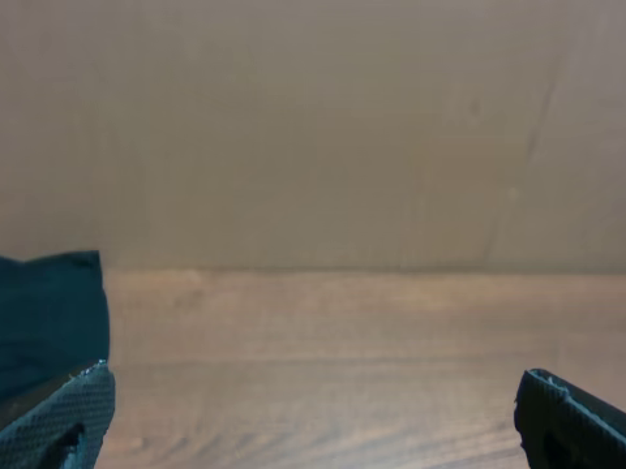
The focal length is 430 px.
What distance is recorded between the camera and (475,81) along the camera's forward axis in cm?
50.0

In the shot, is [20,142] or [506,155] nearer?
[20,142]

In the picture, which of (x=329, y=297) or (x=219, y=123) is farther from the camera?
(x=329, y=297)

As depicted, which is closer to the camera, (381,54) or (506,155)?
(381,54)

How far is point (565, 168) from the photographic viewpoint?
588 mm

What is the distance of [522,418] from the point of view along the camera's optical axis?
9.3 cm

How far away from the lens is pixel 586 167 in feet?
1.940

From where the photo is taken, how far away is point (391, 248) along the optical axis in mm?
631

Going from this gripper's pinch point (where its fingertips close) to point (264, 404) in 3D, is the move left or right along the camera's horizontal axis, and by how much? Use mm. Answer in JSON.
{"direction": "left", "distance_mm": 51}

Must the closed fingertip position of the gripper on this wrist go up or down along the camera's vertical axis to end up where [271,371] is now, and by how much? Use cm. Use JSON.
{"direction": "down", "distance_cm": 12.0}

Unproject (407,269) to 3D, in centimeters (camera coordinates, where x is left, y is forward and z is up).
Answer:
(-14.8, 65.8, -5.4)

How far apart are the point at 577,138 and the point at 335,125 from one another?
33.4cm

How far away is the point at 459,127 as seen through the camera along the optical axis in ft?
1.744

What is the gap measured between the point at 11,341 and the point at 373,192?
0.454 m

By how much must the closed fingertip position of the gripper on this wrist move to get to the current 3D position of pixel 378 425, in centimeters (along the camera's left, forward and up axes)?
(-6.7, 33.4, -16.1)

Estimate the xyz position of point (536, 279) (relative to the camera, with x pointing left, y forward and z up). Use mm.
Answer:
(-359, 670, -72)

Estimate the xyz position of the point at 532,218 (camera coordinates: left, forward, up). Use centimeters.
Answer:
(-33.2, 63.2, 2.5)

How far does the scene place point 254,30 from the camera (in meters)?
0.441

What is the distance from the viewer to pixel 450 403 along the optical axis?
18.13 inches

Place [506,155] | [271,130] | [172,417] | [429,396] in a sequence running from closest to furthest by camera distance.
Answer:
[172,417] < [429,396] < [271,130] < [506,155]

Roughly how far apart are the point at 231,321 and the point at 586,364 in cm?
45.2

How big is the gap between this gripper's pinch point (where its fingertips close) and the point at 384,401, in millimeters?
395

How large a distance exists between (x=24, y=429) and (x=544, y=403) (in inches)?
3.73

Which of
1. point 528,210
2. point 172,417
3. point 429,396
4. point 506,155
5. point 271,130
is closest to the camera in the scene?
point 172,417

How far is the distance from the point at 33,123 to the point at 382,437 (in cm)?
50.3

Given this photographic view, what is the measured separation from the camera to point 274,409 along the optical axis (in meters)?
0.435

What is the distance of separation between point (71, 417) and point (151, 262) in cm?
54.7
